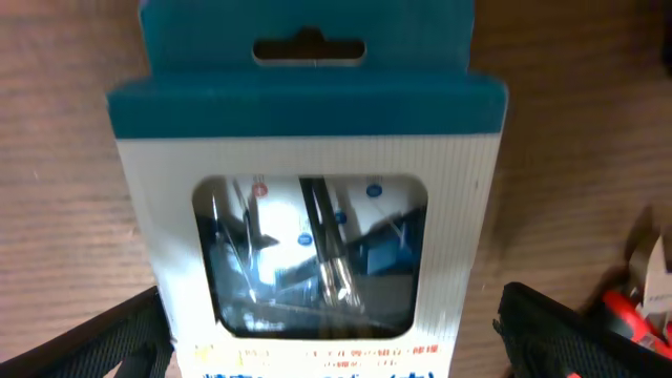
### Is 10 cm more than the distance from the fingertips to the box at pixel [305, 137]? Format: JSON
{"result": true}

